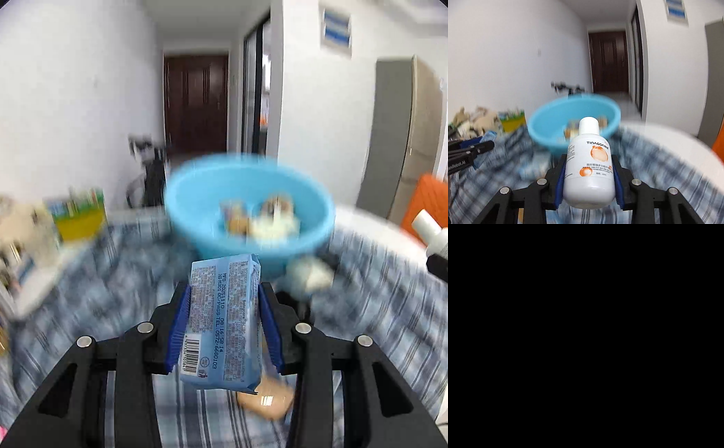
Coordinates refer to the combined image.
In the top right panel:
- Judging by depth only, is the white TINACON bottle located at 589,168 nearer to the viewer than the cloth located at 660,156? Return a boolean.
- True
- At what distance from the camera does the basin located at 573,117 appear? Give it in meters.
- 0.55 meters
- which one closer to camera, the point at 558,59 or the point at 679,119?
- The point at 679,119
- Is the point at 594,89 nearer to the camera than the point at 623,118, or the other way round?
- The point at 623,118
